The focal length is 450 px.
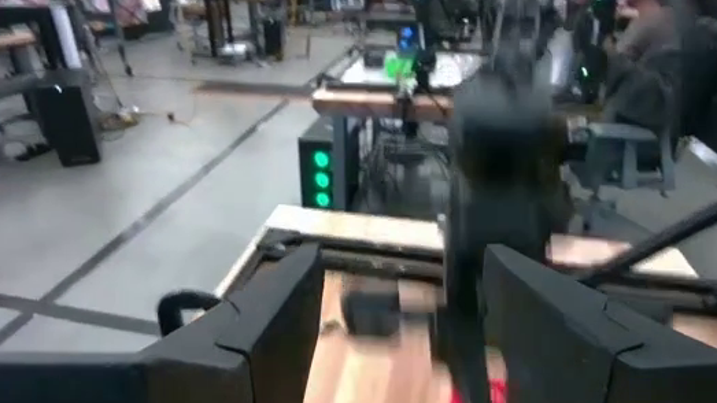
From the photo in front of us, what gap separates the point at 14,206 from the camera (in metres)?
2.74

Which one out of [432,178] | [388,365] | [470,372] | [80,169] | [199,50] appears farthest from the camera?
[199,50]

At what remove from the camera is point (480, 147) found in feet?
0.82

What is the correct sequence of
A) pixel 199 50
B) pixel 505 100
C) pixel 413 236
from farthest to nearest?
pixel 199 50 → pixel 413 236 → pixel 505 100

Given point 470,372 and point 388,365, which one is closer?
point 470,372

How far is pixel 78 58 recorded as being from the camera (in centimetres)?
372.1

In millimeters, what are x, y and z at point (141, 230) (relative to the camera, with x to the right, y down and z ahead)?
(-1213, 164, 2510)

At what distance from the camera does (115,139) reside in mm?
3747

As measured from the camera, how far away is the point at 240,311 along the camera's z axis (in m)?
0.07

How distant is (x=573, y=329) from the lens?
6.8 centimetres

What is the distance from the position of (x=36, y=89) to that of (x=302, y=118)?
2017mm

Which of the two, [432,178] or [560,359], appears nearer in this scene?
[560,359]

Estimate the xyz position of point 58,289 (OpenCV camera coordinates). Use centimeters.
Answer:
(-137.3, 40.4, 205.4)

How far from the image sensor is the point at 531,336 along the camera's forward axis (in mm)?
82

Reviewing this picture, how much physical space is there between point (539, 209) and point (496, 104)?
0.07 m

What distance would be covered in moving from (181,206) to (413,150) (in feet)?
4.82

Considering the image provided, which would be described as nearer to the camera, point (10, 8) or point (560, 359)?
point (560, 359)

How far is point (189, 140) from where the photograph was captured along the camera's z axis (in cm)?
371.9

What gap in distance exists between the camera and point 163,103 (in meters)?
4.57

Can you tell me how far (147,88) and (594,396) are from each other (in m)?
5.77

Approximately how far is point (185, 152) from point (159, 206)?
2.819 ft

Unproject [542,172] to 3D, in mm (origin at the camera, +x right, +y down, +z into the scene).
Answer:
(102, -16, 243)

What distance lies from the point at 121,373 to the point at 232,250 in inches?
94.57
